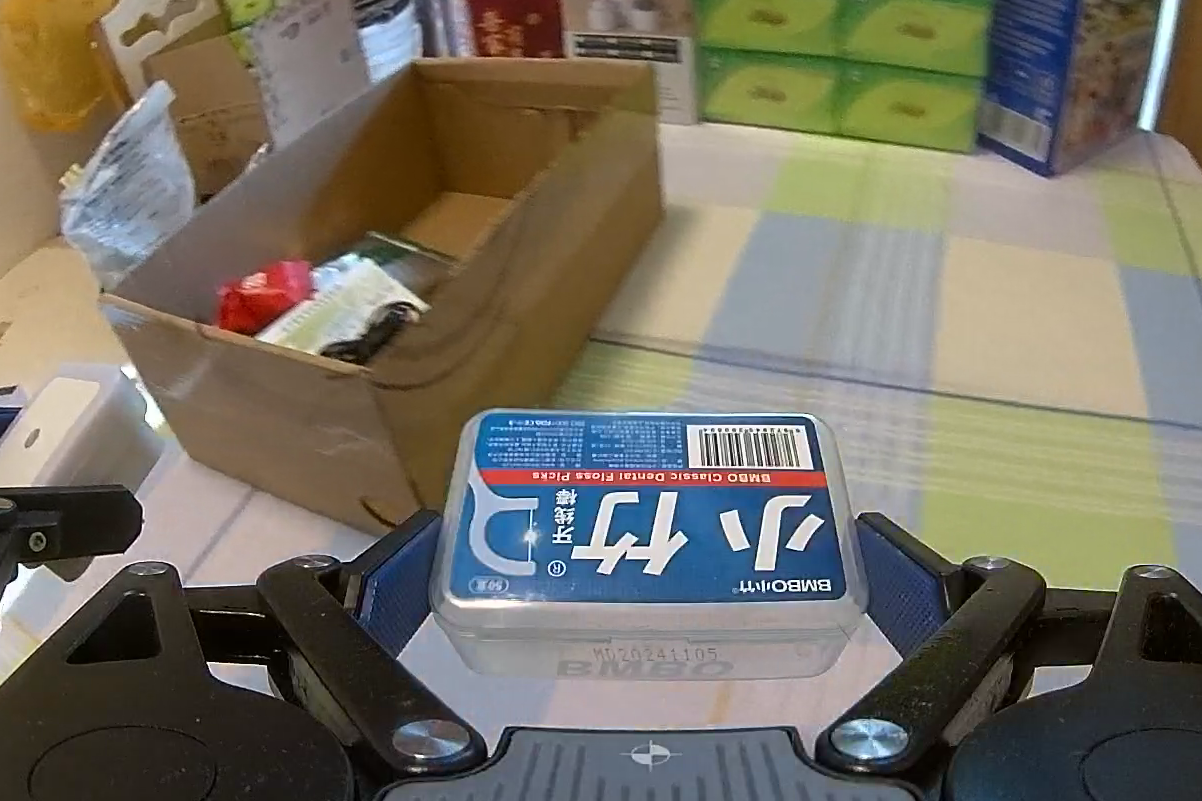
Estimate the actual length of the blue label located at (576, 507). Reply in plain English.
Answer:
67mm, roughly.
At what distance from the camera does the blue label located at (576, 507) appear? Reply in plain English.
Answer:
The camera is 130mm from the blue label located at (576, 507).
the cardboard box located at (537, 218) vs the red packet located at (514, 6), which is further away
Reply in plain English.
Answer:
The red packet is the farther one.
